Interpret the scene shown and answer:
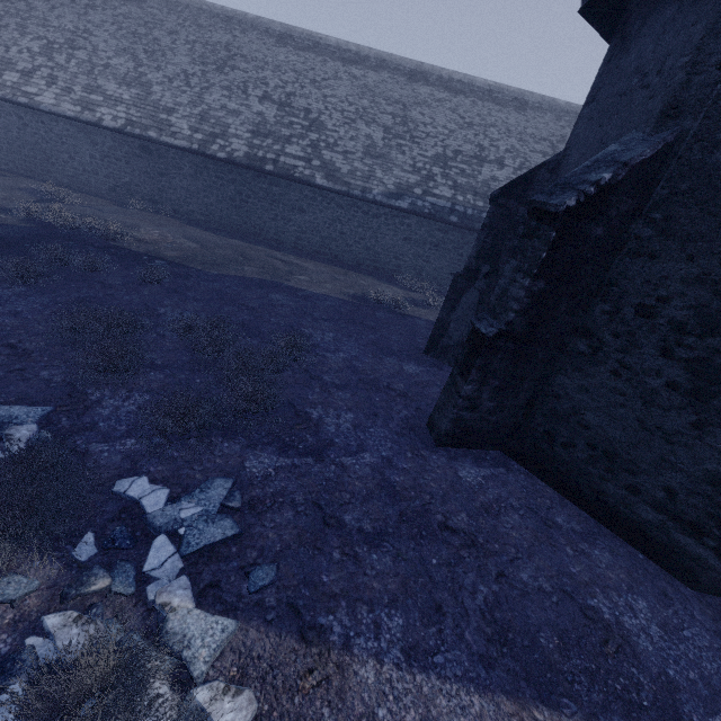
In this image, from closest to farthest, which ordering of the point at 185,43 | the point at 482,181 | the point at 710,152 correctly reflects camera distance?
the point at 710,152 < the point at 482,181 < the point at 185,43

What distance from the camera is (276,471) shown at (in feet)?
16.4

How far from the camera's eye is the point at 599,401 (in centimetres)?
538

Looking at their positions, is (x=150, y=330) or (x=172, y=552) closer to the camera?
(x=172, y=552)

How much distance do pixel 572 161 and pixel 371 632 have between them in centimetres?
790

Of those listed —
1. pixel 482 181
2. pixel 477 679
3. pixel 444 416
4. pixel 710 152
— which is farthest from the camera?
pixel 482 181

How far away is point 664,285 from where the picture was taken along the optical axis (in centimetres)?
464

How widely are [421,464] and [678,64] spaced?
615 cm

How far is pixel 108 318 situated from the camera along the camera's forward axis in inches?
257

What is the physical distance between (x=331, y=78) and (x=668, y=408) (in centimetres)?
1960

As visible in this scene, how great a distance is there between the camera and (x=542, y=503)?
5.74m

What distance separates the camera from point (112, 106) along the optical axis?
15.2 m

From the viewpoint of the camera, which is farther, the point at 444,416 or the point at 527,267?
the point at 444,416

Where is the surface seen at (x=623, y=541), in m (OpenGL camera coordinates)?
(3.97, -2.73, -5.44)

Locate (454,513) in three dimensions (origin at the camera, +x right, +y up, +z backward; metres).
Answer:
(1.34, -2.17, -5.12)

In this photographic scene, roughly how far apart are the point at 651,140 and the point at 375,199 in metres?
11.5

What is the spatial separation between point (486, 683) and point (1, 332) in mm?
8602

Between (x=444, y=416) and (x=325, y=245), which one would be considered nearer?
(x=444, y=416)

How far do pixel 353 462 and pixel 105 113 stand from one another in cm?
1857

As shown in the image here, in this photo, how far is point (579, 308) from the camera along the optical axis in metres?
5.37

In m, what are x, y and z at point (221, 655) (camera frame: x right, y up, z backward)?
(-1.20, -2.54, -3.11)

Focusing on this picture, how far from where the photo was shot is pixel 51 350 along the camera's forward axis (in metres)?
6.08

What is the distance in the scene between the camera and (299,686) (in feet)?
10.0
